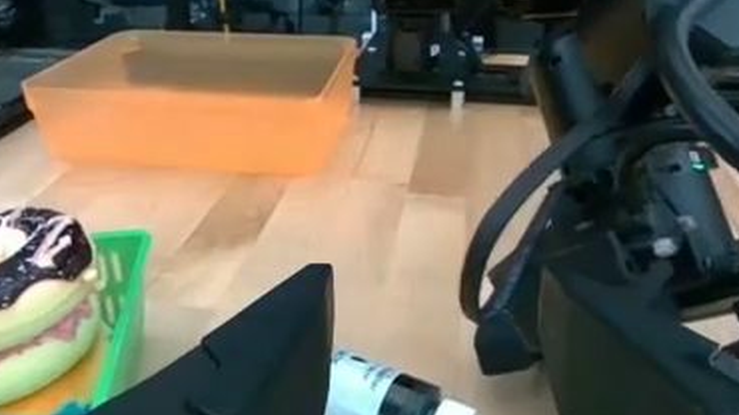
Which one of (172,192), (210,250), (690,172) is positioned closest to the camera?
(690,172)

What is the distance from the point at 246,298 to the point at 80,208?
0.596 ft

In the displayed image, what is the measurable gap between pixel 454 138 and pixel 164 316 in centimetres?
32.0

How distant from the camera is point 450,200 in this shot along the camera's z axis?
0.499 metres

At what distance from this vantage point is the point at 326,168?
0.546m

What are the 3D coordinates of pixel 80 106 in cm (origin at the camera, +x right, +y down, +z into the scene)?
(-23.8, -8.3, 52.9)

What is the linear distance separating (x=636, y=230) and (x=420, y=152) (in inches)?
13.18

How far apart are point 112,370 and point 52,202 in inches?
11.05

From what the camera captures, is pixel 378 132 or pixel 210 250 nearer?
pixel 210 250

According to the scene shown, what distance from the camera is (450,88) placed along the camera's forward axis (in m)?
0.667

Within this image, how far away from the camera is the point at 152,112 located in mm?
523

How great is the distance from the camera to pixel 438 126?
0.623m

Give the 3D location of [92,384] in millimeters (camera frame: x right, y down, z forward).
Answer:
(-124, 79, 292)

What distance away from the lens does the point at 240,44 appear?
0.670 meters

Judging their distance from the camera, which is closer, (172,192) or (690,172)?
(690,172)

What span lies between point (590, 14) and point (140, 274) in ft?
0.780

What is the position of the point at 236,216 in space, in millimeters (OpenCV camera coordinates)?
(-98, 6, 480)

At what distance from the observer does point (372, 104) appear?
0.678 meters

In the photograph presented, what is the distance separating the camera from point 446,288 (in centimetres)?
40.3

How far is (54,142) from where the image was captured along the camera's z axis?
0.552 metres

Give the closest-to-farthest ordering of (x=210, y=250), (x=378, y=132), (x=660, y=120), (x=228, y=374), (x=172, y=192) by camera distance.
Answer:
(x=228, y=374) → (x=660, y=120) → (x=210, y=250) → (x=172, y=192) → (x=378, y=132)

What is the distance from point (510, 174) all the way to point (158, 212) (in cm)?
28.1

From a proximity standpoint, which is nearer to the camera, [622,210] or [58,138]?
[622,210]
